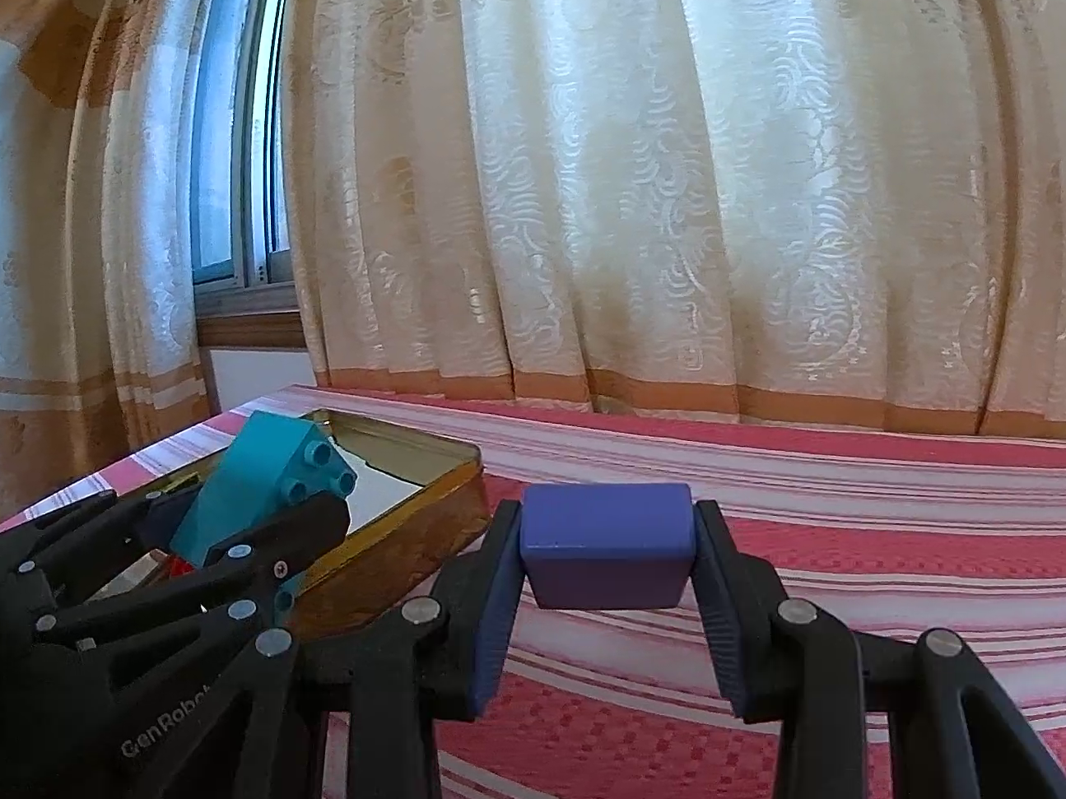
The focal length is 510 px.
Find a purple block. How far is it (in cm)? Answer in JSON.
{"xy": [596, 545], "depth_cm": 10.4}
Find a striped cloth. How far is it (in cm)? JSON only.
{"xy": [993, 538], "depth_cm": 26.1}
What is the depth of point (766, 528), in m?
0.313
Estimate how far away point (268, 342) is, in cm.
74.6
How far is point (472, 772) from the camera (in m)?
0.147
